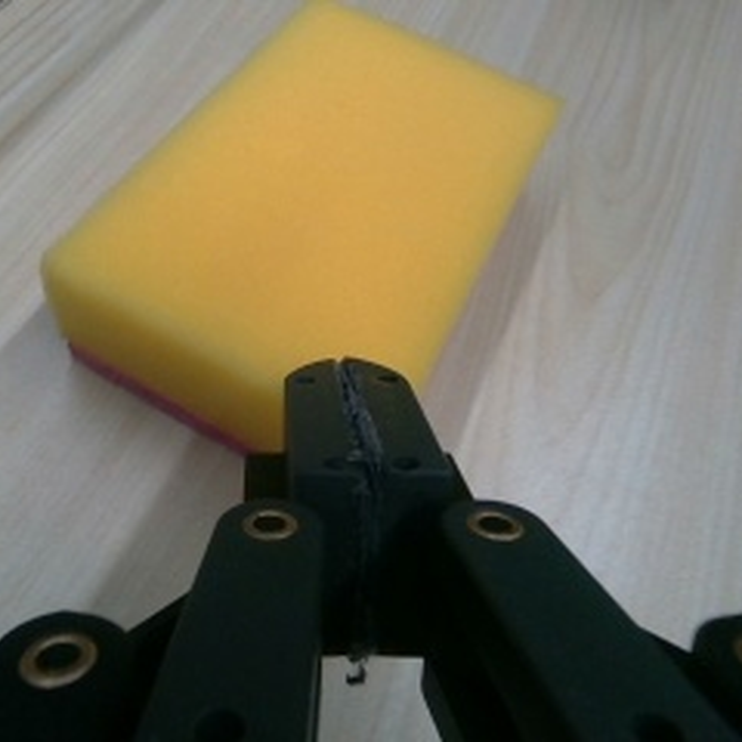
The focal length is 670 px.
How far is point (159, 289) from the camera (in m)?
0.119
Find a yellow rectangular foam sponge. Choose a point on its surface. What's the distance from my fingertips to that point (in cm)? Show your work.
Where the fingertips would meet: pixel (338, 415), depth ~ 11.4 cm
Yellow rectangular foam sponge: pixel (282, 245), depth ~ 12.7 cm
Ahead = object depth - fingertip depth = 12.7 - 11.4 = 1.3 cm
Right of the fingertips ~ -0.9 cm
Down from the fingertips ~ -3.1 cm
Total distance = sqrt(ahead**2 + right**2 + down**2) = sqrt(1.3**2 + (-0.9)**2 + (-3.1)**2) = 3.5 cm
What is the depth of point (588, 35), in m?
0.225
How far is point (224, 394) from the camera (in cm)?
12.2
